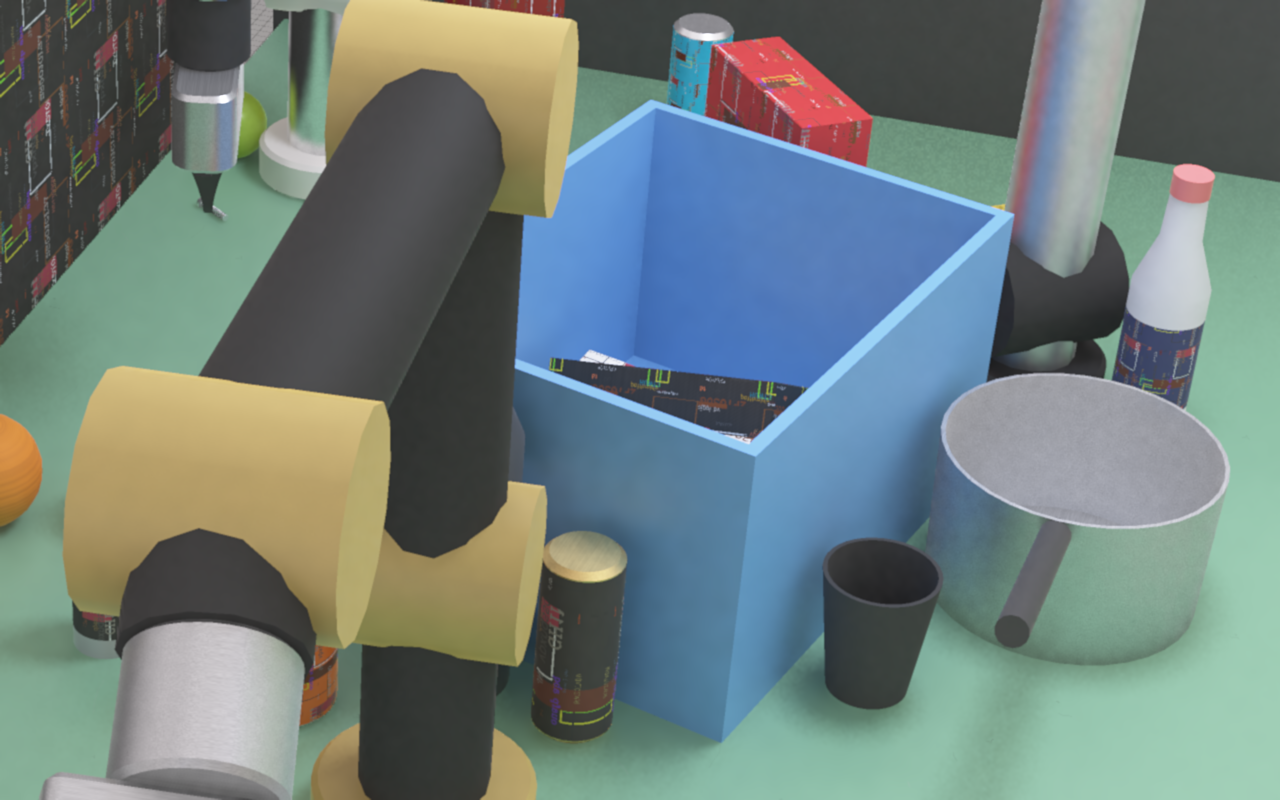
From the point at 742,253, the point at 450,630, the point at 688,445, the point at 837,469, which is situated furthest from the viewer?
the point at 742,253

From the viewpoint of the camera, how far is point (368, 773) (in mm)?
1626

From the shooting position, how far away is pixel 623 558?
170.0 cm

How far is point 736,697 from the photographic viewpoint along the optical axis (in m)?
1.760

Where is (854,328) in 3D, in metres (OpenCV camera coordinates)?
(0.161, -0.054, 2.053)

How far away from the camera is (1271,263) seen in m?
2.401

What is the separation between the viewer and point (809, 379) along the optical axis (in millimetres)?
2094

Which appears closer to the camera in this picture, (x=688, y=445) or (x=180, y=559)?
(x=180, y=559)

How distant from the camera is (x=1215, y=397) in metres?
2.193

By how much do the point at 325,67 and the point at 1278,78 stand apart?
0.868 meters

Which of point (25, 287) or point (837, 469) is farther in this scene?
point (25, 287)

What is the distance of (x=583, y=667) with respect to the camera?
1.714 m

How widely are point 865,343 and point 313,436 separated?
2.391 feet

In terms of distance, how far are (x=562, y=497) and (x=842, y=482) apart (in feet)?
0.641

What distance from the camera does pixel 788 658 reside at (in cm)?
182.7

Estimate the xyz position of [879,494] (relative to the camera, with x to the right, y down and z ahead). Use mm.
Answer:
(166, 65, 1887)

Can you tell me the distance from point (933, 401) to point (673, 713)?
315 mm

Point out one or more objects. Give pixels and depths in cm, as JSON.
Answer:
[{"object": "cup", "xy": [876, 618], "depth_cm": 175.5}, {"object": "pot", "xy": [1080, 478], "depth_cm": 201.2}]
